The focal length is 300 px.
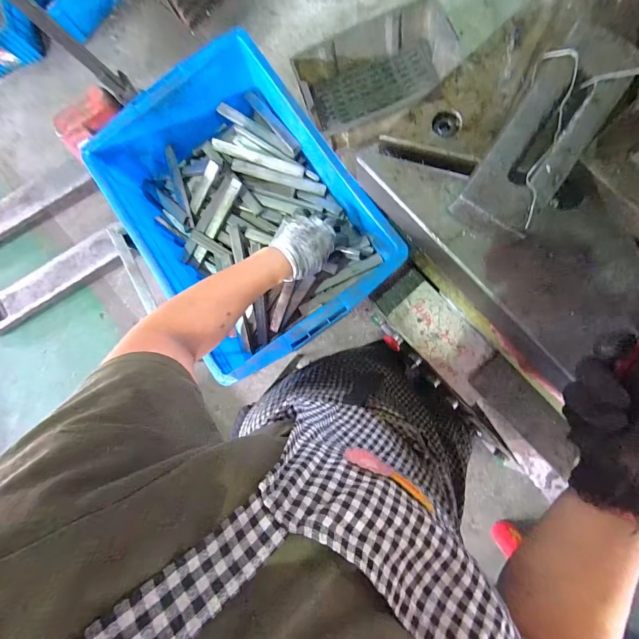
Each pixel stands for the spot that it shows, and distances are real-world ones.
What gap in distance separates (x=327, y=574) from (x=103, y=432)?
0.152 metres

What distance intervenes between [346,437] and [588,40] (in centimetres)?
50.3

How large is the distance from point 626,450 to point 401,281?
349 mm

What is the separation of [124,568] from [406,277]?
1.660 feet

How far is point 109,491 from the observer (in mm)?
139

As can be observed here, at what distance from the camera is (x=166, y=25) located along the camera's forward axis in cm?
152.4

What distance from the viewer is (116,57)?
5.088 ft

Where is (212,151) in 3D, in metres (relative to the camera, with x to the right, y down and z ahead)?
(-0.208, -0.327, 0.590)

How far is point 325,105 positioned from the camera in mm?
1358

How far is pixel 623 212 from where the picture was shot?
34.2cm

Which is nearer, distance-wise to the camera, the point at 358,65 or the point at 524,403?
the point at 524,403

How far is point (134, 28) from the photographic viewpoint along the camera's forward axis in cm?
156.2

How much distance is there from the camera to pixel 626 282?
0.356 metres

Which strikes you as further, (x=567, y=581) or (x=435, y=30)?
(x=435, y=30)

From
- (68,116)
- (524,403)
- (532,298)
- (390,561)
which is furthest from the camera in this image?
(68,116)

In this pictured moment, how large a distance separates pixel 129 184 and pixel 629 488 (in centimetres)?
83.1

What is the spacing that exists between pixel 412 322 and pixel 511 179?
0.251m

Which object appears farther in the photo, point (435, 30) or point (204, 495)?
point (435, 30)

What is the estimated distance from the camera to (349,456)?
0.772 feet

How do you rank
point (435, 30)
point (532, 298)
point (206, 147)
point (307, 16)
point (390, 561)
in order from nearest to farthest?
point (390, 561) → point (532, 298) → point (206, 147) → point (435, 30) → point (307, 16)

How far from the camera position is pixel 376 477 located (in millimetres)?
219

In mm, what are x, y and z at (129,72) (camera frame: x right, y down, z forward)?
(-973, -1270, 1560)

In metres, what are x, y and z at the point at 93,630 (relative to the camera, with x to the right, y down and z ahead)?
(-0.083, 0.114, 0.111)
